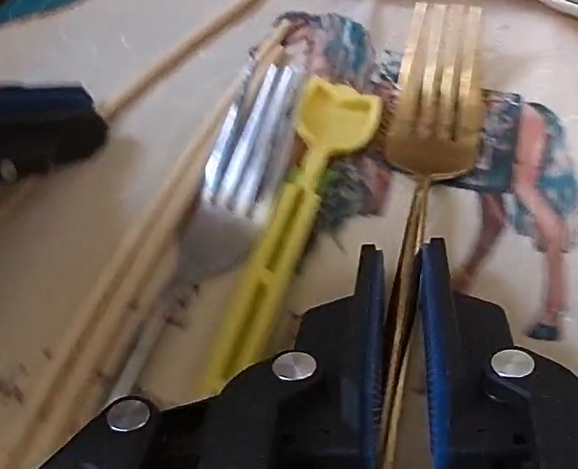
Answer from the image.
* **depth of the point at (305,155) (cm):** 15.4
* **the point at (512,220) distance from lens (cm):** 13.4
* **the point at (351,132) range from camera (cm):** 15.5
* **estimated depth of the point at (235,331) (cm):** 12.5
* **farther object (the point at (451,459) | the point at (396,370)):** point at (396,370)
* **the point at (512,220) distance from the point at (235,331) (cm):** 7.7
* **estimated 3D distance, the point at (8,394) to the point at (351,132) (cm):** 12.7
* **the point at (8,394) camera distance (cm):** 13.4
